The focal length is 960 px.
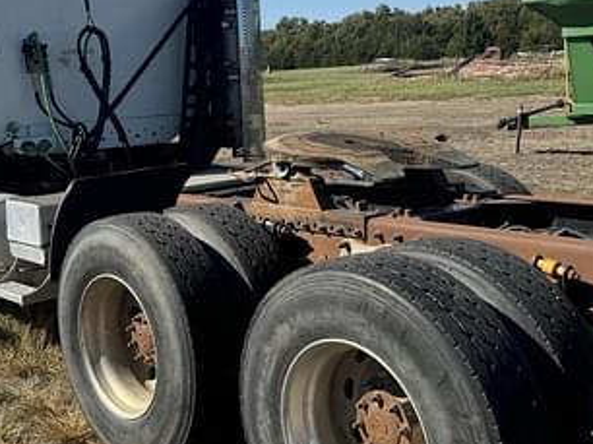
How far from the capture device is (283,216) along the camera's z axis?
3856mm

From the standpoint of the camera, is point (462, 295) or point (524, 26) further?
point (524, 26)

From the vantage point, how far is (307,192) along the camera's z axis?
12.5 feet

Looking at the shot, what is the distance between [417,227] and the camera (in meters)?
3.37

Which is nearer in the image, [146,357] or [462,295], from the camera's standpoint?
[462,295]

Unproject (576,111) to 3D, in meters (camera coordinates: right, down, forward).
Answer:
(3.31, -1.31, 11.46)

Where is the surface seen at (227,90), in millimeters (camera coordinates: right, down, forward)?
(-438, -838, 6092)

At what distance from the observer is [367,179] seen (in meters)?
3.98

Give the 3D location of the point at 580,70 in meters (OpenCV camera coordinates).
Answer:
(3.28, -1.75, 11.20)

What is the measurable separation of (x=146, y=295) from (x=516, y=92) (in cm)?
2432

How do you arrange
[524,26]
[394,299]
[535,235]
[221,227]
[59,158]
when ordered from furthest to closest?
[524,26]
[59,158]
[221,227]
[535,235]
[394,299]

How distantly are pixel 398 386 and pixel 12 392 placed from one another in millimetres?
2481

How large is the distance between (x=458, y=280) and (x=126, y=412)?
1.72 metres

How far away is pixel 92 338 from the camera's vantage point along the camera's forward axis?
4076 millimetres

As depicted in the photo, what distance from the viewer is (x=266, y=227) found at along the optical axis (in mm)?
3917

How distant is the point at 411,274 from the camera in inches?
107

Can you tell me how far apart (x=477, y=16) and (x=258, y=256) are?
5221 cm

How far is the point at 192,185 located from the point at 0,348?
1449mm

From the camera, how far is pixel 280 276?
12.4 feet

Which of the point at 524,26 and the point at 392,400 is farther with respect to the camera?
the point at 524,26

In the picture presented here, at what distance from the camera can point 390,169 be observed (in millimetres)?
4023

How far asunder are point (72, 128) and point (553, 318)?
384 centimetres

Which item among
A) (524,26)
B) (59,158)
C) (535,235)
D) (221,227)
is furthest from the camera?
(524,26)
